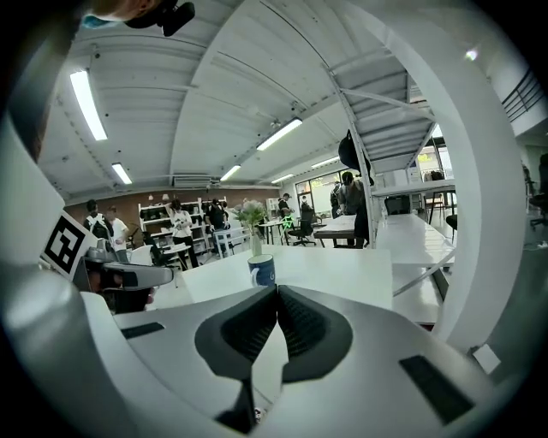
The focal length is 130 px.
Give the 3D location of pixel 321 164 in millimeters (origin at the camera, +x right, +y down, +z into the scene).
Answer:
(1838, -2216, 4813)

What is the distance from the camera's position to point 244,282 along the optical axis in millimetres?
458

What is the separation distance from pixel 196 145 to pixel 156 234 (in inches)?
129.64

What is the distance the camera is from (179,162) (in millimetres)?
3384

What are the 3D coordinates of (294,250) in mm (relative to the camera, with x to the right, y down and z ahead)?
(119, 188, 781)

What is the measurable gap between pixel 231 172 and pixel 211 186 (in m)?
1.41

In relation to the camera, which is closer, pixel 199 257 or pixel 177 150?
pixel 177 150

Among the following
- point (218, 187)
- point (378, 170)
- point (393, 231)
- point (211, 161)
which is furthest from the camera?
point (218, 187)

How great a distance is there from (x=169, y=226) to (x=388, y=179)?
856.8cm

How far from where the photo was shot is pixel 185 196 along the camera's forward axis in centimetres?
445.4

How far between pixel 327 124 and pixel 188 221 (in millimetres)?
4379

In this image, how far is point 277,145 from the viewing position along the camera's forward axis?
12.445ft

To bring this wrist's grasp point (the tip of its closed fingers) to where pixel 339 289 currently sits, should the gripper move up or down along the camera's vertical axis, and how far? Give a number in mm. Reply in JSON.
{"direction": "down", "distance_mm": 143}

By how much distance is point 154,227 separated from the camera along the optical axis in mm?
3600

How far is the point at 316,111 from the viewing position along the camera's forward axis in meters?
2.17

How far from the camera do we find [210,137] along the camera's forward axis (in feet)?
8.88

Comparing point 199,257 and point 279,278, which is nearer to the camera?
point 279,278

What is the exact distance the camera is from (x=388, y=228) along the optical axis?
1.29 metres

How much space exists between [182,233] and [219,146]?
2.55m

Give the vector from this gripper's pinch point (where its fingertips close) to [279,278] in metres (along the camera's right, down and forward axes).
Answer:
(0.021, 0.163, 0.347)

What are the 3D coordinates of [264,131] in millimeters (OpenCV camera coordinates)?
(-299, -2300, 2976)

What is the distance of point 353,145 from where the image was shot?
669mm

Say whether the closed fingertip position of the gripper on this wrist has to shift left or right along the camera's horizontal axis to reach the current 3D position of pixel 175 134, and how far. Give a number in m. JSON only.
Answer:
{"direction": "left", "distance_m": 1.992}

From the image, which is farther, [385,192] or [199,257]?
[199,257]

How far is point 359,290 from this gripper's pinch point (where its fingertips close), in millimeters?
324

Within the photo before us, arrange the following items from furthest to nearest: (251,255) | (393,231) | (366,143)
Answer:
1. (393,231)
2. (366,143)
3. (251,255)

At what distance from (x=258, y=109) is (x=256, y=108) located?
0.165 ft
